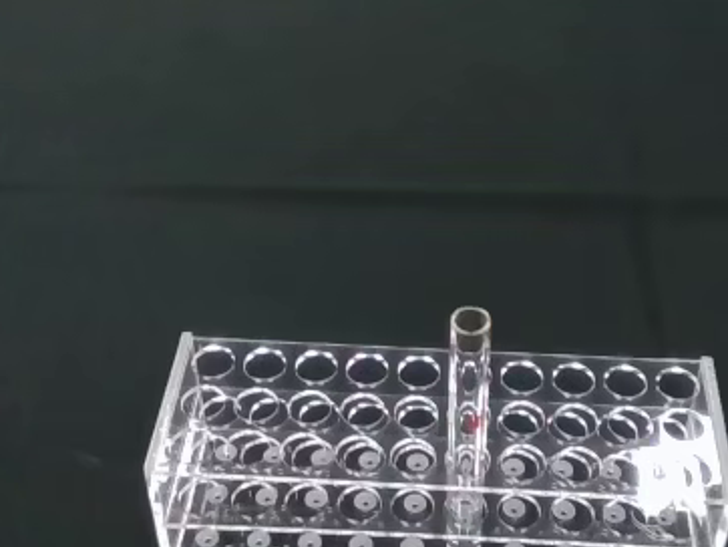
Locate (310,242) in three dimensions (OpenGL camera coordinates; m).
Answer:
(-0.032, 0.019, -0.746)

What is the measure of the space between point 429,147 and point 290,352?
0.272 m

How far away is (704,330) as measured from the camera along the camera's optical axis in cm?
68.8

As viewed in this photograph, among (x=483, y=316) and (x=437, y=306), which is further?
(x=437, y=306)

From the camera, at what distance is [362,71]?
2.897ft

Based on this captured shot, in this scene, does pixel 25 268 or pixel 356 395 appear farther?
pixel 25 268

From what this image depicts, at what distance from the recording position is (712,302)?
705mm

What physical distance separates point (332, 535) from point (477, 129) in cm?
34.4

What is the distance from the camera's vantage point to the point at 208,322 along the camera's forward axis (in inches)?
27.38

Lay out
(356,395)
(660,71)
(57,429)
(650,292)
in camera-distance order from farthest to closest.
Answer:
(660,71)
(650,292)
(57,429)
(356,395)

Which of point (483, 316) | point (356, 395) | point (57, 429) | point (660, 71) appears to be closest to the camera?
point (483, 316)

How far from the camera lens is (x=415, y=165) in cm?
80.0

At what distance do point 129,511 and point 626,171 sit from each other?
15.25 inches

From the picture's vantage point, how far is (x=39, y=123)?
2.737ft

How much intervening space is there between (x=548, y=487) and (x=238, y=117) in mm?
390

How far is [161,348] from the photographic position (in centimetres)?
68.2

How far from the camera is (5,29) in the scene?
0.921 meters

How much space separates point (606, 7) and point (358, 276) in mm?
365

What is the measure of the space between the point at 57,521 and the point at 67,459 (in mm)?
37

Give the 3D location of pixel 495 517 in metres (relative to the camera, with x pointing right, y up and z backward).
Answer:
(0.060, -0.110, -0.558)

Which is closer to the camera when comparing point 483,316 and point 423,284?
point 483,316

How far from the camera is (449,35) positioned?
0.917 metres

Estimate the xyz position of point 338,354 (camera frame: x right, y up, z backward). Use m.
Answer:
(-0.012, -0.038, -0.582)
